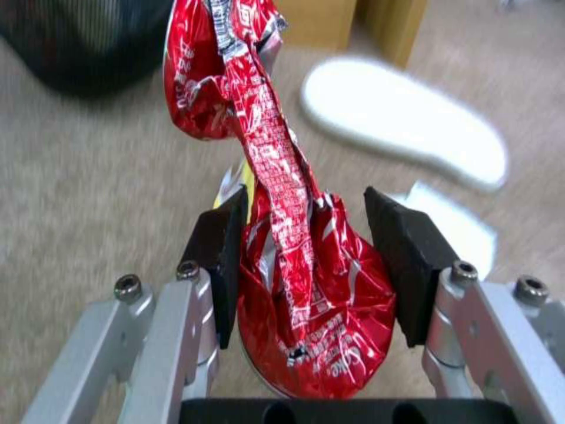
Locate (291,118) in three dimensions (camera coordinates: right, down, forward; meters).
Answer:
(0.011, -0.092, 0.374)

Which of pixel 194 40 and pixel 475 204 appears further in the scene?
pixel 475 204

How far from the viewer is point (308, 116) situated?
1.241 ft

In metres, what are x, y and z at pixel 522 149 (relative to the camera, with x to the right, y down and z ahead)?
(0.356, -0.070, 0.422)

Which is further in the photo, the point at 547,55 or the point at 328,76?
the point at 547,55

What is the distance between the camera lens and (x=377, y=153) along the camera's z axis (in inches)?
14.00

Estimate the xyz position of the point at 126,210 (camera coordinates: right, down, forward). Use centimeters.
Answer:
(-13.9, -0.1, 25.4)

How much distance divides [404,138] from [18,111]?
1.412ft

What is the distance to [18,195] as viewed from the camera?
246 millimetres

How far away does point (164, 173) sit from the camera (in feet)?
0.937

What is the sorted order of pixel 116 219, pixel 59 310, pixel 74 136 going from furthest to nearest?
pixel 74 136 → pixel 116 219 → pixel 59 310

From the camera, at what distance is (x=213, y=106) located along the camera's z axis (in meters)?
0.114

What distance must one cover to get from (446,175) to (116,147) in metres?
0.378

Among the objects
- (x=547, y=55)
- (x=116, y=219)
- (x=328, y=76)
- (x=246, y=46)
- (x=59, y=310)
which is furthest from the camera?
(x=547, y=55)

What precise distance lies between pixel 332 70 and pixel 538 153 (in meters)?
0.325

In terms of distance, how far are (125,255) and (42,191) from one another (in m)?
0.096

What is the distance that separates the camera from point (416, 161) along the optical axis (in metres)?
0.355

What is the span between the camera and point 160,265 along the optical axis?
0.233m

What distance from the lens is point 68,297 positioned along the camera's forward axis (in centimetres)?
20.4

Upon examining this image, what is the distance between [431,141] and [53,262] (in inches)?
15.33

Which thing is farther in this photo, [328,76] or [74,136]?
[328,76]

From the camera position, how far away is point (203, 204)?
271 millimetres

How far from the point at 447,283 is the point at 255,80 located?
0.271 ft
